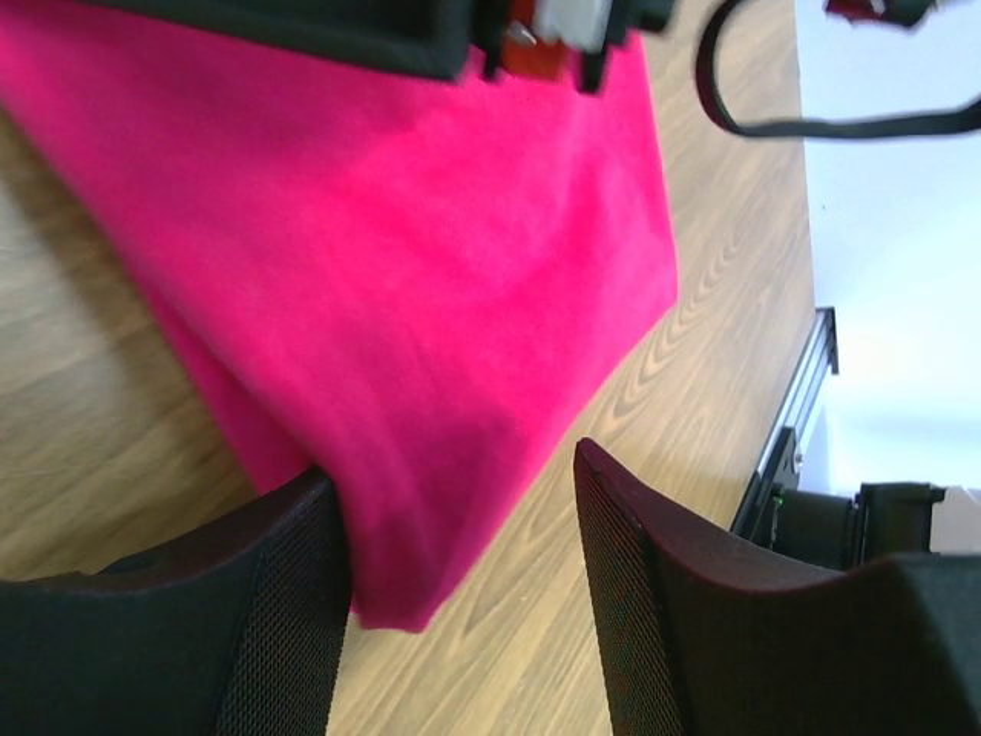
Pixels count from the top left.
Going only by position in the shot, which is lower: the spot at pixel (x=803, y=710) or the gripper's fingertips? The spot at pixel (x=803, y=710) is lower in the shot.
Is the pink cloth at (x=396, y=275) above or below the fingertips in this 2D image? The pink cloth at (x=396, y=275) appears above the fingertips in the 2D image.
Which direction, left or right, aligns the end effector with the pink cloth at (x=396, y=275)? Looks like left.
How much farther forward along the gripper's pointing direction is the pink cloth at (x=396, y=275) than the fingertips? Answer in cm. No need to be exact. Roughly 4cm ahead of the tips.
